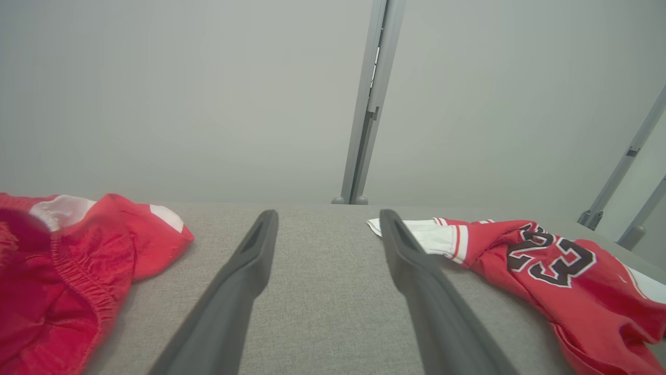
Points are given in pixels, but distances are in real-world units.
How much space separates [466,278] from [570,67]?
0.768 metres

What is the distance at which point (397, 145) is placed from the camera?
0.699 m

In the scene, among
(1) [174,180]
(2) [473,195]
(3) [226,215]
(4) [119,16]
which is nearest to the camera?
(3) [226,215]

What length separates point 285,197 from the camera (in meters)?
0.703

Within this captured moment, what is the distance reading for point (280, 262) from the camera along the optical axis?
0.899ft

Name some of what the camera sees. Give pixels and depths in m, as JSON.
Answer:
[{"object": "shorts", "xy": [63, 271], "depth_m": 0.171}, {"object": "jersey", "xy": [572, 282], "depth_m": 0.253}]

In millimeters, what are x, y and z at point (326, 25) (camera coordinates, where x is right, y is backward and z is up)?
(-10, -543, 331)

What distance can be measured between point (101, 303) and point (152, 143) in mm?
512

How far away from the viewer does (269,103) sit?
1.943 feet

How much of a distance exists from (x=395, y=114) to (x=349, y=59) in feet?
0.593

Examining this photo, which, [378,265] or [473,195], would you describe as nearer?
[378,265]

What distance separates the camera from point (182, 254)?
0.269 metres

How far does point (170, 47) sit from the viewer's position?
0.508 m

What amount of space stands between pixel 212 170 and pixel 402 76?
0.520m

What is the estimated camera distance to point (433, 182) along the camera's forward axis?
77.1 centimetres

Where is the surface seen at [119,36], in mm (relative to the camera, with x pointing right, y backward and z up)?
(-414, -483, 283)

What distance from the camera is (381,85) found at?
62.4cm

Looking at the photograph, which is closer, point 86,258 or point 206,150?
point 86,258
